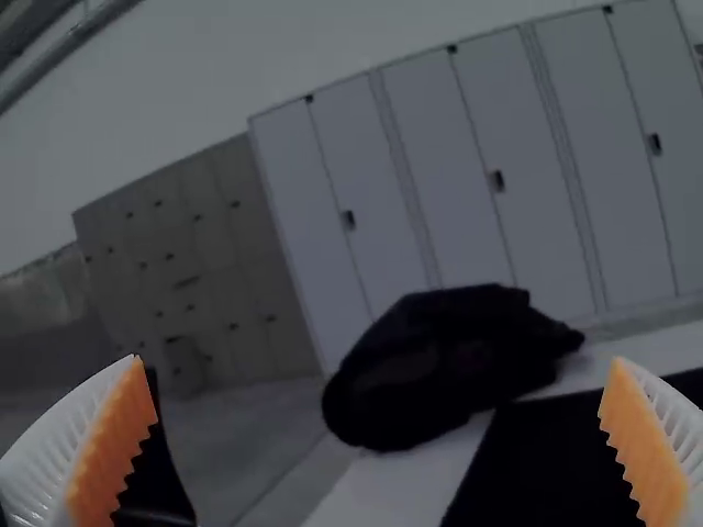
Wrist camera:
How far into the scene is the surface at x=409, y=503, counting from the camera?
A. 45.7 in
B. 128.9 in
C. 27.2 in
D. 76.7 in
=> C.
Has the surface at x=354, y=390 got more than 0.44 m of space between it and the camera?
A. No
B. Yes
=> B.
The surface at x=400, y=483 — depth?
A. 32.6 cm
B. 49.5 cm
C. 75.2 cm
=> C.
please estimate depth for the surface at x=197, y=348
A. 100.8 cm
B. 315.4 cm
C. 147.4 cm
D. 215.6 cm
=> B.
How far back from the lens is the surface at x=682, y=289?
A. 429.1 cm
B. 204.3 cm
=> B.
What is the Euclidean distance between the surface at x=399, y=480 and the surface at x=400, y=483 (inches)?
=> 0.4 in
